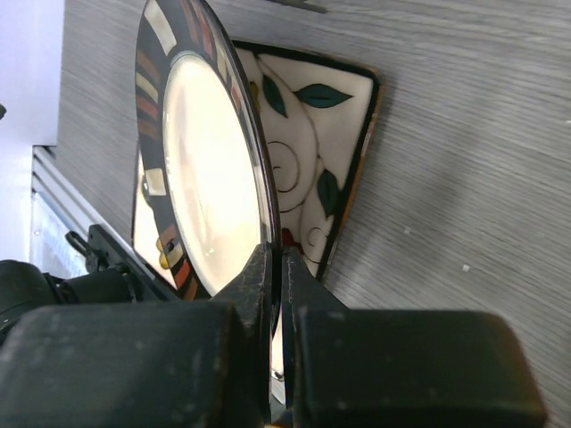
I need to know: is the tray @ (320, 152) nearer the camera than the spot at pixel (547, 21) is? Answer yes or no.
=> No.
Tell me by how much the plate @ (205, 169) is farther from the camera than the spot at pixel (252, 220). No need to be exact.
=> 4 cm.
Measure how far the tray @ (320, 152) and the plate @ (205, 169) are from each other. No need to be exact.
=> 8 cm.
Along the viewing direction, how far away is the spot at pixel (411, 109)? No need to be exact.
=> 18 cm.
